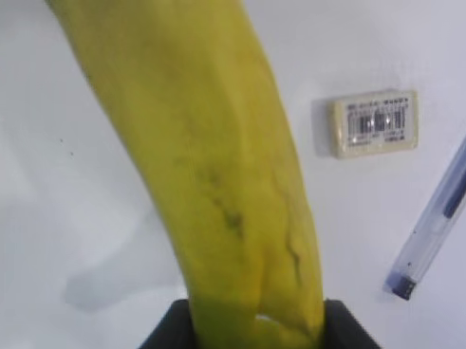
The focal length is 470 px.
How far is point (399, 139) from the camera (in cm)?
18.8
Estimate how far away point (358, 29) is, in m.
0.18
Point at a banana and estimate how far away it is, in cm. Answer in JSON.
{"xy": [177, 71], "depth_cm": 7.9}
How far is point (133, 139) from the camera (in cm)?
8.5
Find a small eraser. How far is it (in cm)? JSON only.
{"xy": [372, 122], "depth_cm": 18.5}
